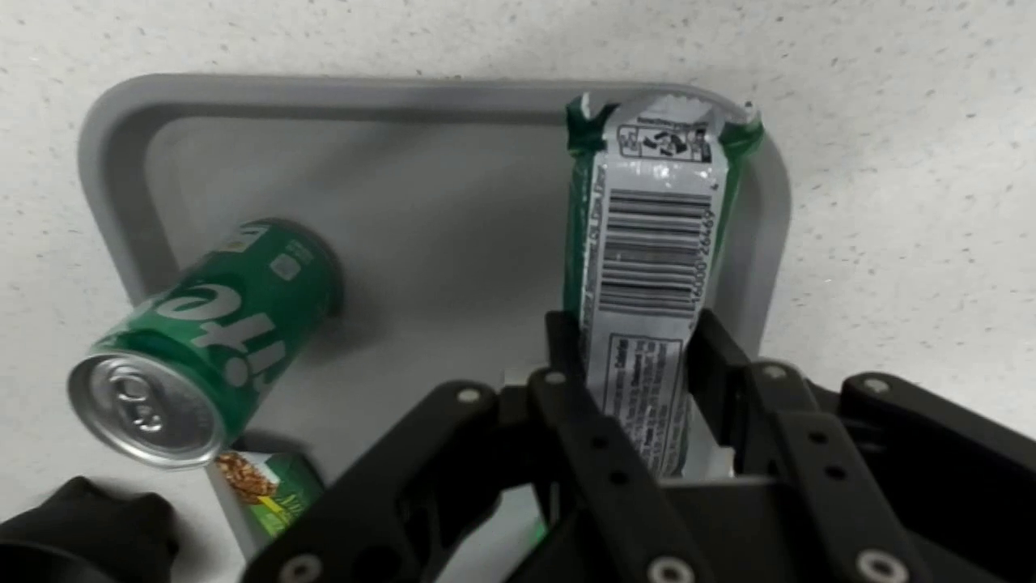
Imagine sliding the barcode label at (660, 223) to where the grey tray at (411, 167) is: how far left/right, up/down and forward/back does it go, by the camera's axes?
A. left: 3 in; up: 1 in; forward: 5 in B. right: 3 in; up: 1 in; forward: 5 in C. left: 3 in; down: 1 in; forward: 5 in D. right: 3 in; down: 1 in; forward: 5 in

A

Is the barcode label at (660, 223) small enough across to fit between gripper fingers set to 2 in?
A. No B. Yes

B

